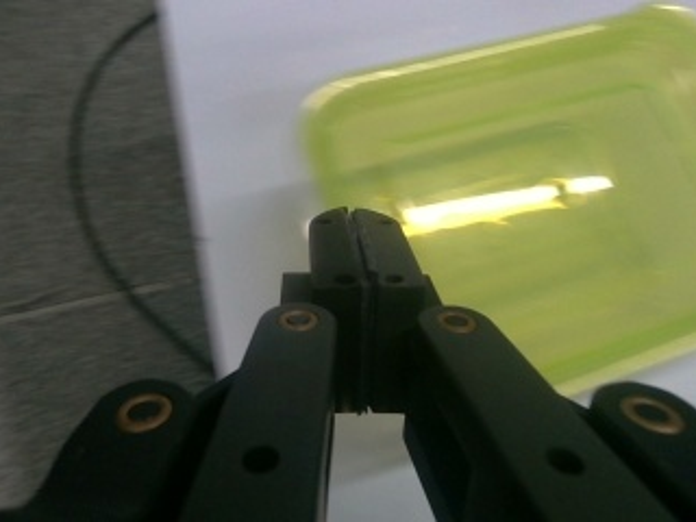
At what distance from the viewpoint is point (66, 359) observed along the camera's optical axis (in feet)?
2.525

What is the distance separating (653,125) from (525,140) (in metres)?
0.063

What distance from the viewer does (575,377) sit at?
0.187 m

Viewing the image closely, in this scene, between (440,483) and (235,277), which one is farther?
(235,277)

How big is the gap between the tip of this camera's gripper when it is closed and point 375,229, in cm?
1.0

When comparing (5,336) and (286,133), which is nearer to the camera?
(286,133)

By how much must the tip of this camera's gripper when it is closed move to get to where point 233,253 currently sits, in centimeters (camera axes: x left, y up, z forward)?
(4.2, -0.2, 7.2)

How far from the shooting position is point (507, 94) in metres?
0.214

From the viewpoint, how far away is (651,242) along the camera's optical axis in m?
0.207

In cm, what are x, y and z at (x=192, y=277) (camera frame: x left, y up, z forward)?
(28.0, -2.9, 83.3)

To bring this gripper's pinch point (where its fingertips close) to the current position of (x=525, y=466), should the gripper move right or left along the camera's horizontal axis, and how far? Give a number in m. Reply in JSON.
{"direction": "right", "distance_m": 0.021}

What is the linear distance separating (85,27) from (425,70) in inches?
39.02

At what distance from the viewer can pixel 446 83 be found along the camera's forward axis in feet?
0.690

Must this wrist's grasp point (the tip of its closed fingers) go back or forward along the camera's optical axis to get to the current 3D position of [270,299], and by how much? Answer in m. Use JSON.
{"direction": "forward", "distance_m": 0.070}

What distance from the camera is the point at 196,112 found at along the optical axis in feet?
0.630

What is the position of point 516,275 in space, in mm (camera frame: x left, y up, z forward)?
(-67, -6, 194)

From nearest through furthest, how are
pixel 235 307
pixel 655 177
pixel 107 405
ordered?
pixel 107 405 < pixel 235 307 < pixel 655 177

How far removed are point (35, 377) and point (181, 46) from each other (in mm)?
774

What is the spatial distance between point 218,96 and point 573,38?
0.167 m

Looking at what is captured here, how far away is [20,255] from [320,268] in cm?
91.4

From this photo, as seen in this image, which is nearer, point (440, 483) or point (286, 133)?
point (440, 483)

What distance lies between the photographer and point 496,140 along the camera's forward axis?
208 mm

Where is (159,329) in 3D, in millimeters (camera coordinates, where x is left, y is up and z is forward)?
(328, -119, 802)

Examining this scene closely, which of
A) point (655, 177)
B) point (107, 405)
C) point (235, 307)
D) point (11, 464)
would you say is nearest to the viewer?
point (107, 405)

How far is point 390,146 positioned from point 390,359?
130 mm

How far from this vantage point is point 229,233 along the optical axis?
18.1 cm

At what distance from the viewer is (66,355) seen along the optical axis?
2.529ft
